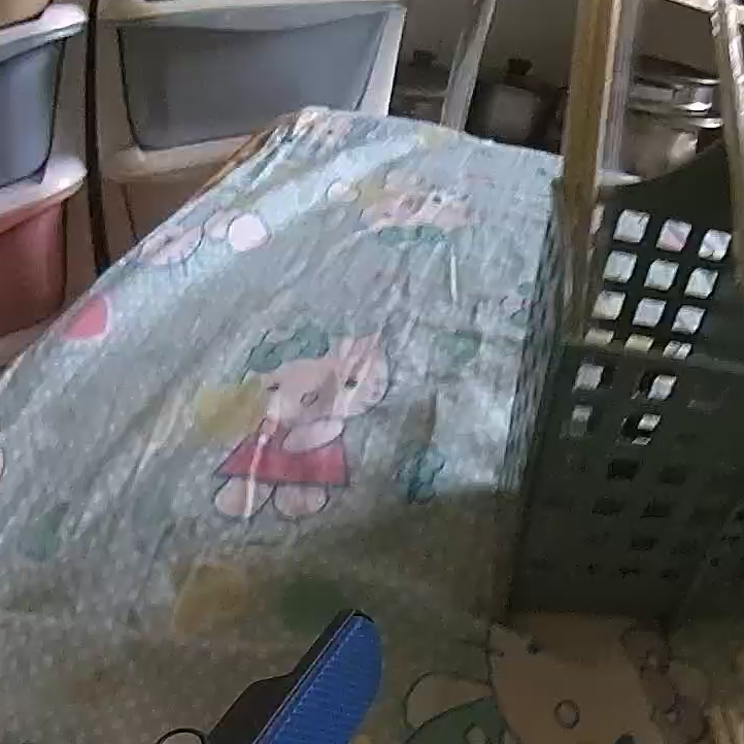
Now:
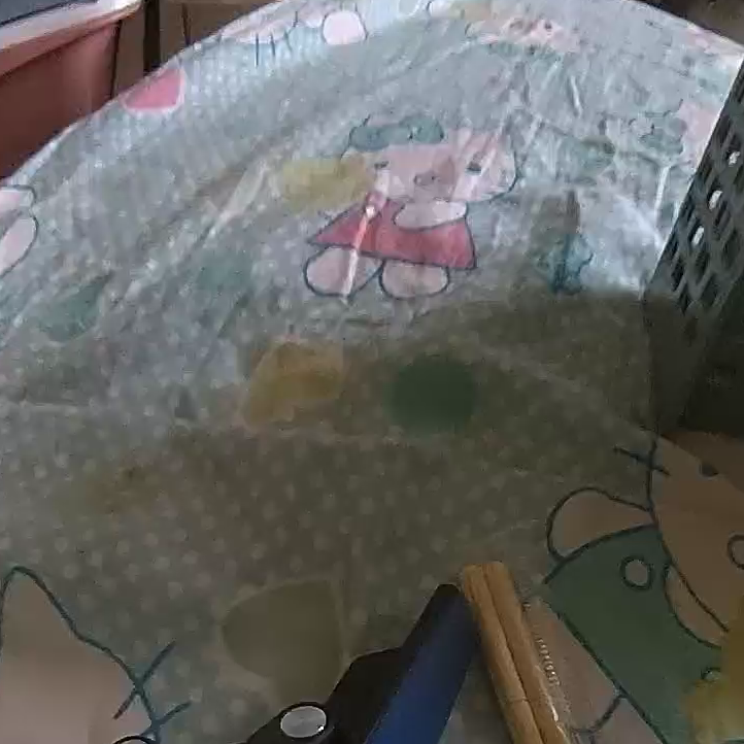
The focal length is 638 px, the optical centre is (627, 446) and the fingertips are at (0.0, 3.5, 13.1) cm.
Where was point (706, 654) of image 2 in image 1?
out of view
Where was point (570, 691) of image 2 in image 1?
out of view
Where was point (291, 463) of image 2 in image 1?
[209, 666]
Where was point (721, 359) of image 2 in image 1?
[532, 557]
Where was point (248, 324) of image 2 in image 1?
[175, 547]
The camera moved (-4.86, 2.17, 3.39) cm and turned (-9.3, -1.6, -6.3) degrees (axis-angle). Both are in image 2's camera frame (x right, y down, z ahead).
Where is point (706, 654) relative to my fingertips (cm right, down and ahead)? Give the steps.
Same point in image 1: out of view, so can't triangulate
Depth ~ 13.7 cm
Right of the camera ~ 1.8 cm
Down from the camera ~ 4.7 cm
Offset = (right, down, depth) - fingertips = (1.8, 4.7, 13.7) - (0.0, 3.5, 13.1) = (1.8, 1.2, 0.6) cm
Between the fingers? maybe
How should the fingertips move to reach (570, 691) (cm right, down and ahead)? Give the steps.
Same point in image 1: out of view, so can't triangulate
Depth ~ 12.2 cm
Right of the camera ~ -1.2 cm
Down from the camera ~ 5.0 cm
Offset = (right, down, depth) - fingertips = (-1.2, 5.0, 12.2) - (0.0, 3.5, 13.1) = (-1.2, 1.5, -0.9) cm
Between the fingers? maybe
